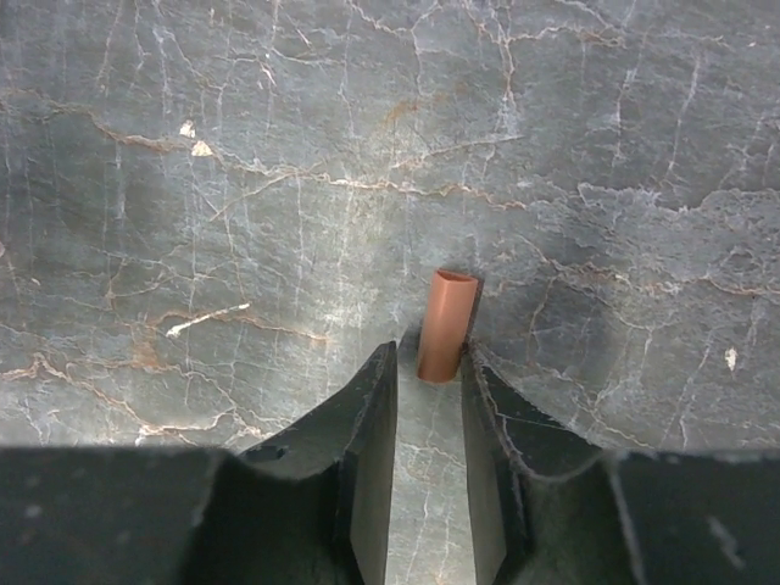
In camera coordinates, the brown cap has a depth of 15 cm.
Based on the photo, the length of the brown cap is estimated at 3 cm.
